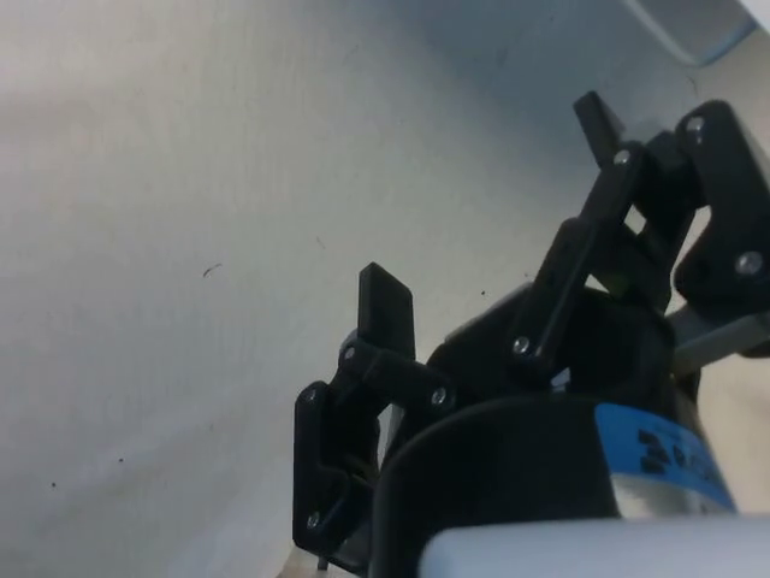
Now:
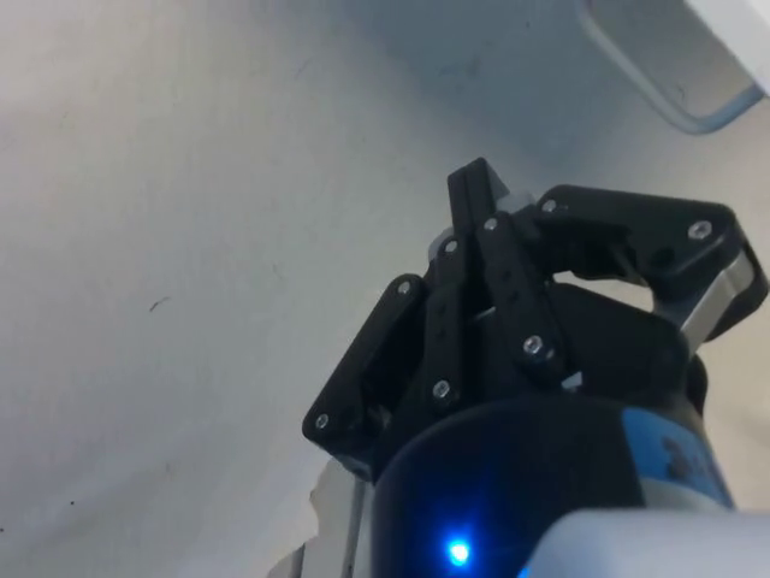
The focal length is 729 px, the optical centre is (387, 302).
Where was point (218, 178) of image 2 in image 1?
[269, 156]
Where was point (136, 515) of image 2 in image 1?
[178, 475]
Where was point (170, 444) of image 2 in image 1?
[213, 406]
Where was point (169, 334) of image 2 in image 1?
[218, 299]
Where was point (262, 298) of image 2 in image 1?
[304, 268]
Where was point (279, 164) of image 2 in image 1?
[325, 144]
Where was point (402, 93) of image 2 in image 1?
[437, 81]
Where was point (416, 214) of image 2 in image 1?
[447, 194]
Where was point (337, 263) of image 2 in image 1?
[373, 237]
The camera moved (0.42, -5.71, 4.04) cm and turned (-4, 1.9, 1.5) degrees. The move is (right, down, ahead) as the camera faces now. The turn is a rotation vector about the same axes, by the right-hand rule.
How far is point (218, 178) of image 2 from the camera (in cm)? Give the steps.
Match in image 1: (269, 156)
Lens distortion: small
Without the rotation = (269, 156) rotated by (4, -1.9, -1.5) degrees = (237, 105)
Shift in y = 105 - 178 = -73 px
Pixels from centre = 105 - 302 = -197 px
Depth = (focal length × move down - pixels from centre × move ahead) / shift = (729 × (-5.71) - (-197) × 4.04) / (-73) = (-4162.59 - (-795.88)) / (-73) = -3366.71 / (-73) = 46.1 cm
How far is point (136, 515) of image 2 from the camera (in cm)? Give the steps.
Match in image 1: (178, 475)
Lens distortion: small
Without the rotation = (178, 475) rotated by (4, -1.9, -1.5) degrees = (159, 429)
Shift in y = 429 - 515 = -86 px
Pixels from centre = 429 - 302 = 127 px
Depth = (focal length × move down - pixels from centre × move ahead) / shift = (729 × (-5.71) - 127 × 4.04) / (-86) = (-4162.59 - 513.08) / (-86) = -4675.67 / (-86) = 54.4 cm
